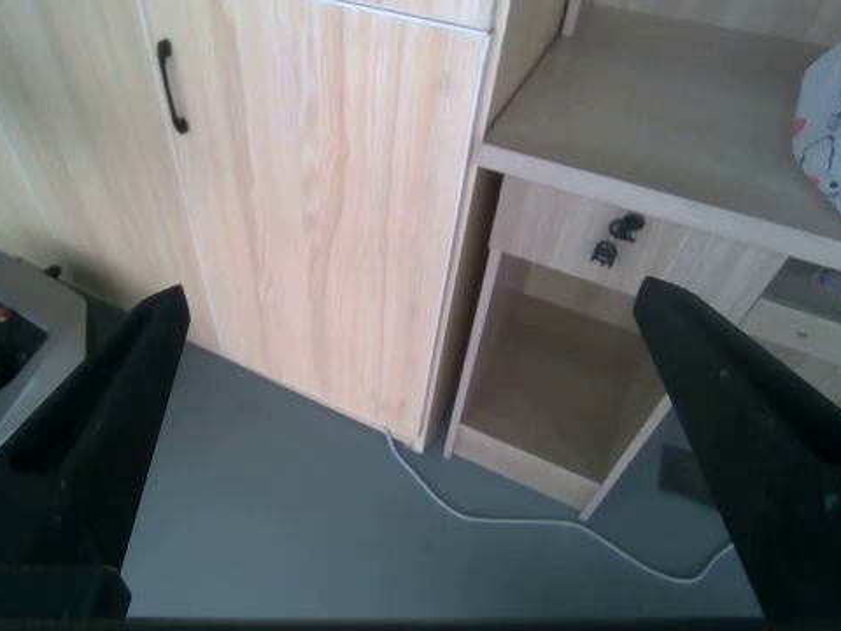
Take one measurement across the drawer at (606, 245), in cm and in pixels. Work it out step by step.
True size: about 27.7 cm
Edges: (498, 213), (755, 289)
Size in the image = sqrt((755 - 498)^2 + (289 - 213)^2) = 268 px
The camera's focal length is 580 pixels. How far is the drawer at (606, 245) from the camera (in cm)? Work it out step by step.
Depth = focal length * true size / size in the image = 580 * 27.7 / 268 = 59.9 cm
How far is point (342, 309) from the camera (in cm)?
88.6
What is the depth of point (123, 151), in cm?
87.6
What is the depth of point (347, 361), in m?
0.97
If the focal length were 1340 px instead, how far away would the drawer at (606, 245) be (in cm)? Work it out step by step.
Depth = focal length * true size / size in the image = 1340 * 27.7 / 268 = 138.5 cm
